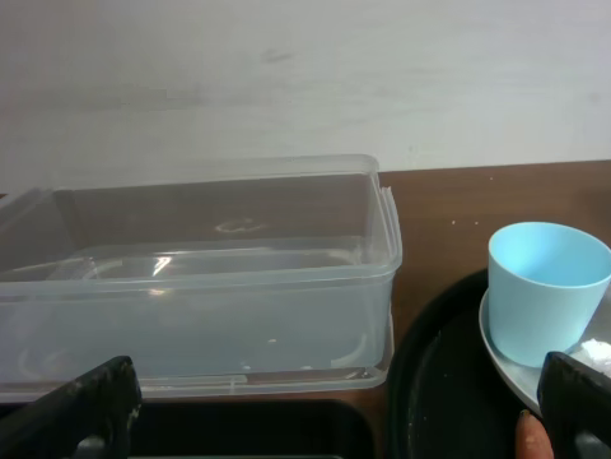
Query: Hey, which is nearer the camera, pixel (79,79) or pixel (606,348)?
Result: Pixel (606,348)
Query: Tell me the distance between pixel (606,348) and pixel (79,79).
Result: 655 mm
Query: Distance, pixel (519,19) to pixel (219,80)?
Result: 407 mm
Query: Work out how far pixel (220,35) is from the camera's viewpoint.
Result: 538 mm
Query: What distance is pixel (219,80) from the camera at?
Result: 567 mm
Query: Given pixel (525,411) and pixel (0,139), return the one farther from the camera.
Result: Pixel (0,139)
Query: How far from the camera would you say pixel (519,19) is?
Result: 517 mm
